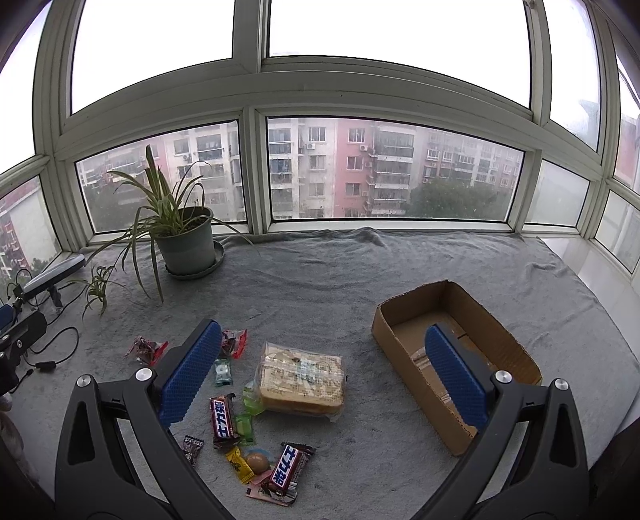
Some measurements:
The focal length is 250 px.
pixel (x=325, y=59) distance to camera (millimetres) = 443
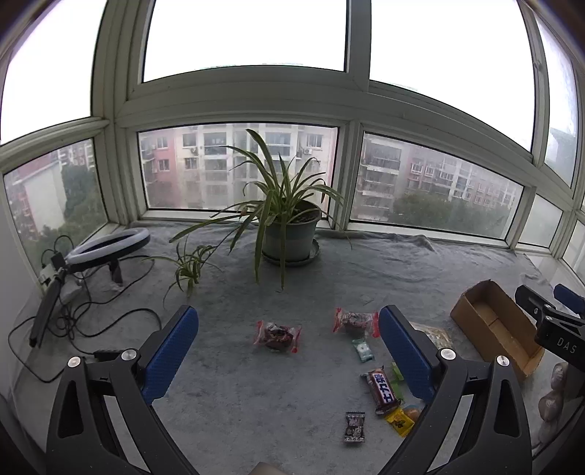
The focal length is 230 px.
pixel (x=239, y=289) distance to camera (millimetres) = 449
